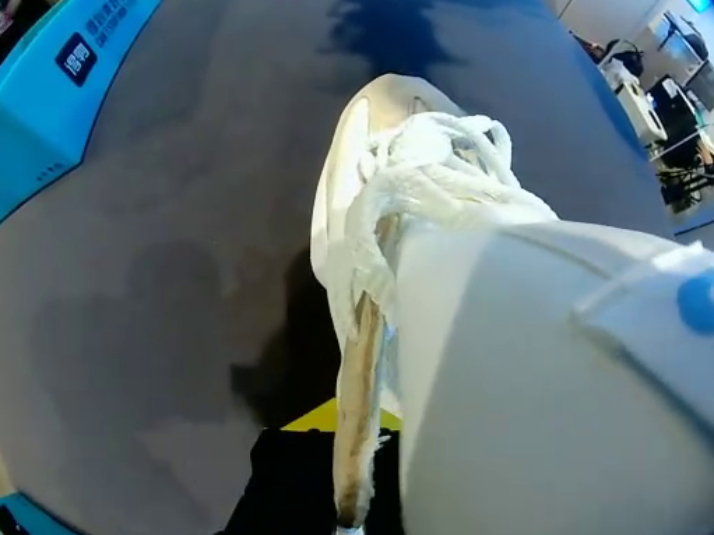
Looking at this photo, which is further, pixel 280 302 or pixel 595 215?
pixel 595 215

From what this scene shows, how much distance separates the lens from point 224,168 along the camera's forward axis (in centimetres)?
18.2

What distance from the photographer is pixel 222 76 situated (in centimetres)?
20.1

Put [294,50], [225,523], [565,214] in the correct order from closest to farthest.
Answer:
[225,523] < [565,214] < [294,50]

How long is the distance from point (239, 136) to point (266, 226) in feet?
0.255

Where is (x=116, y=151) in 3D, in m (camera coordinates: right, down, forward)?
(-0.214, -0.109, 0.185)

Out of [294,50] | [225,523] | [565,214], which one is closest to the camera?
[225,523]

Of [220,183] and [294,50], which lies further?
[294,50]

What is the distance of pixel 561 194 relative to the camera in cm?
18.9

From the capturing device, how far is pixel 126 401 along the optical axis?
5.80 inches

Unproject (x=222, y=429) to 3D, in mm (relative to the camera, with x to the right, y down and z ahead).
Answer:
(-83, 99, 149)

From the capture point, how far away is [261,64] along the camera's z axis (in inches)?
8.02

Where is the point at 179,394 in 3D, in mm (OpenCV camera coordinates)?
(-114, 80, 152)

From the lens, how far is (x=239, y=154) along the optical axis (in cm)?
18.5

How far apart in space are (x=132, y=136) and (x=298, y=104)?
6.16 inches

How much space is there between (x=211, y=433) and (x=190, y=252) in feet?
0.387

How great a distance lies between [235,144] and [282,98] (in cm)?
5.2

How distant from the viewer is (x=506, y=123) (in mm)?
199

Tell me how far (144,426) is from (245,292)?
12.8 centimetres

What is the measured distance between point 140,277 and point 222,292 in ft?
0.228

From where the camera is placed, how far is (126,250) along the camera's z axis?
16.8cm

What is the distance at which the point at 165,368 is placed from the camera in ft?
0.508
